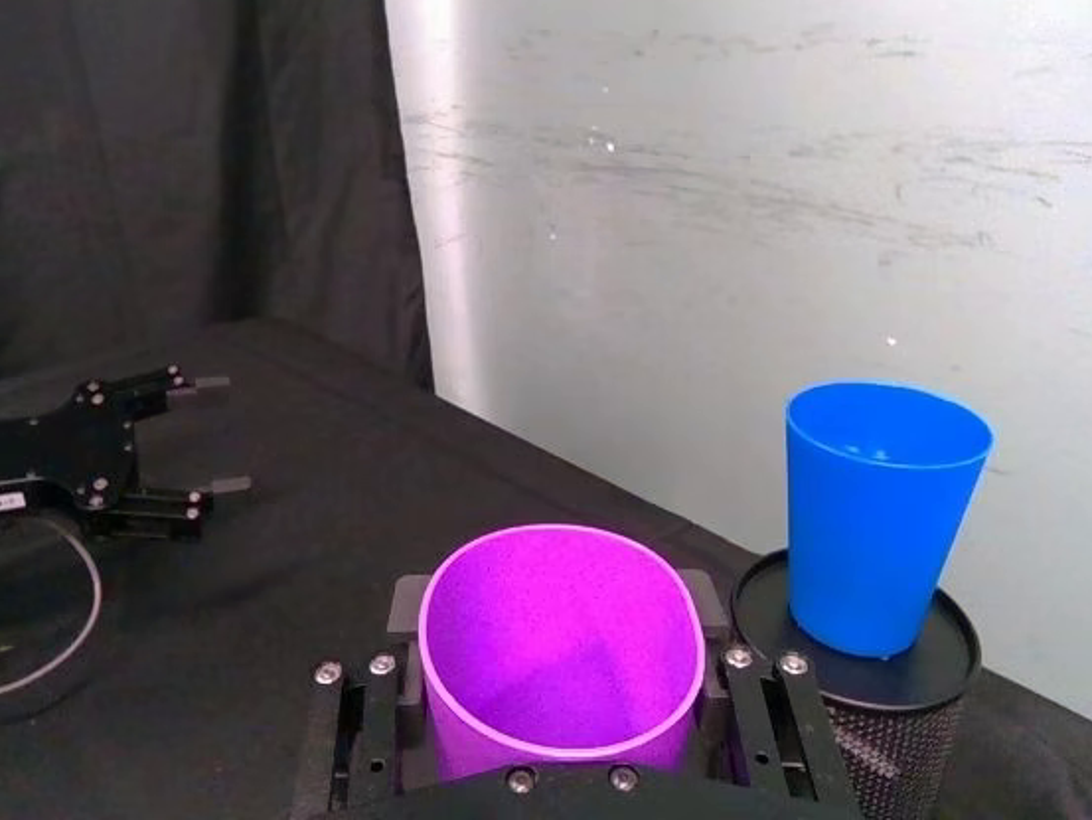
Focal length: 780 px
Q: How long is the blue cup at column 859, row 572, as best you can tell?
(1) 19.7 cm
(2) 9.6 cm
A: (2) 9.6 cm
